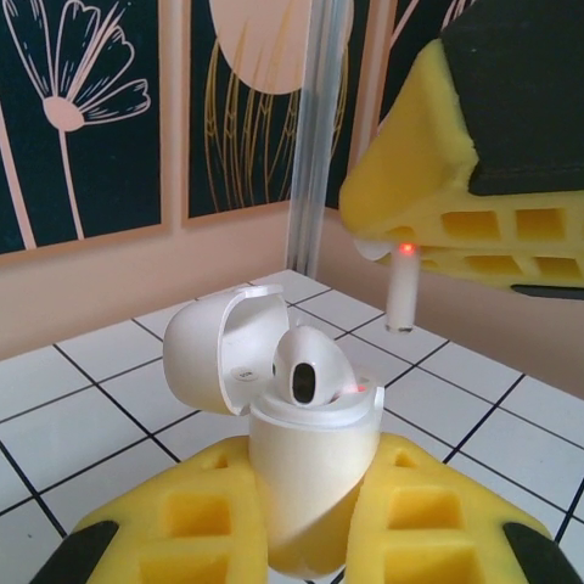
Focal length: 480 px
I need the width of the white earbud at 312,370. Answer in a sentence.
From the image, the width of the white earbud at 312,370 is estimated at 12 millimeters.
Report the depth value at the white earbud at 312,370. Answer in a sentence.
From where the picture was taken, the white earbud at 312,370 is about 75 millimeters away.
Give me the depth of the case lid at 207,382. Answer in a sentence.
The depth of the case lid at 207,382 is 76 millimeters.
